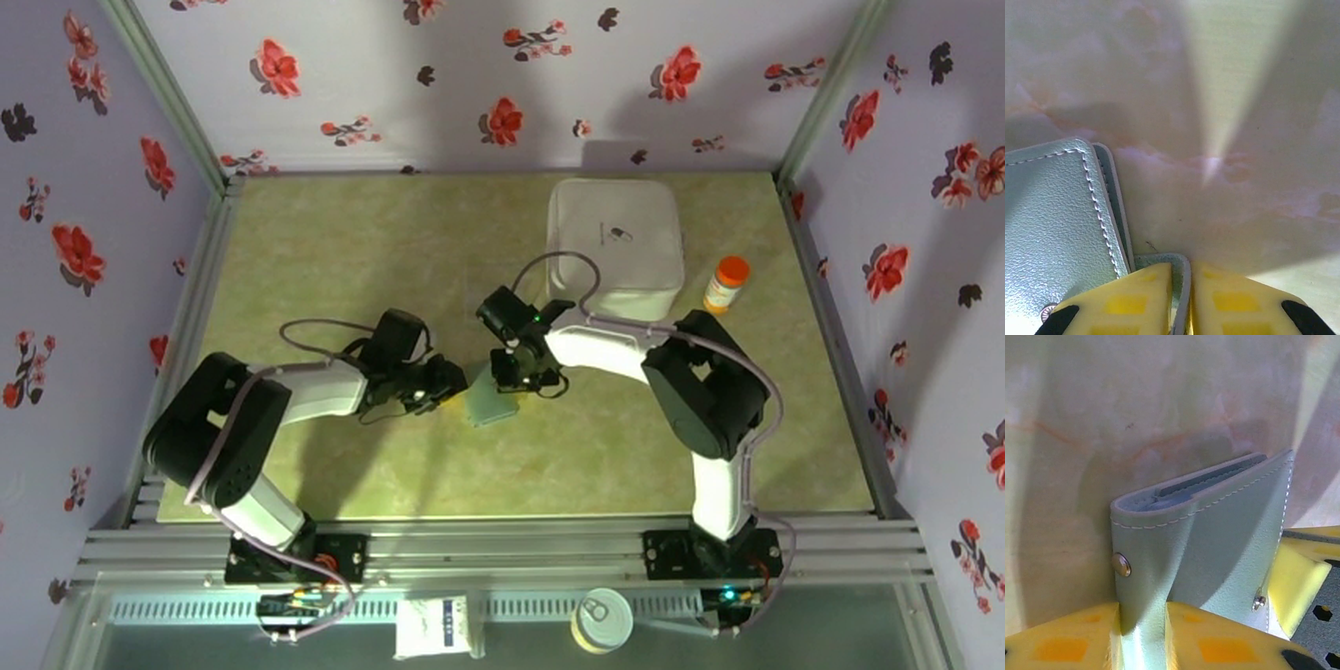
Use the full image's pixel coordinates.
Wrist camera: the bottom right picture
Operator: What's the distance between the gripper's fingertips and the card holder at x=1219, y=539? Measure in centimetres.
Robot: 3 cm.
